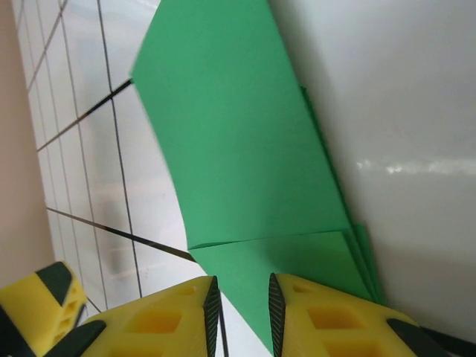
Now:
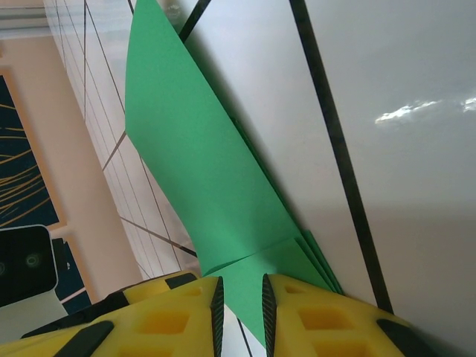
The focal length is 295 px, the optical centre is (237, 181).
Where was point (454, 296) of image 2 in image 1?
out of view
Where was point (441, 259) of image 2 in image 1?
out of view
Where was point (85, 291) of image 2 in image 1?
out of view
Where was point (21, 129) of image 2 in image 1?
out of view
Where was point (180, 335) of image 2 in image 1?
on the gripper
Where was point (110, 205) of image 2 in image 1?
[37, 194]
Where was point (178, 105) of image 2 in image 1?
[228, 59]
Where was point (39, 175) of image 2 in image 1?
out of view
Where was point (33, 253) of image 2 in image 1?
out of view
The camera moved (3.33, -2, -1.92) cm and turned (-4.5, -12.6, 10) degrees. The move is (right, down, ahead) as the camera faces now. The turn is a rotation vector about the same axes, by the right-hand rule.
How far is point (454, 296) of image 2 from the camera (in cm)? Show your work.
Match in image 1: out of view, so can't triangulate
Depth by eye ≈ 5.1 cm
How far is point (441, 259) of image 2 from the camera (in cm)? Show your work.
Match in image 1: out of view, so can't triangulate
Depth by eye ≈ 5.1 cm
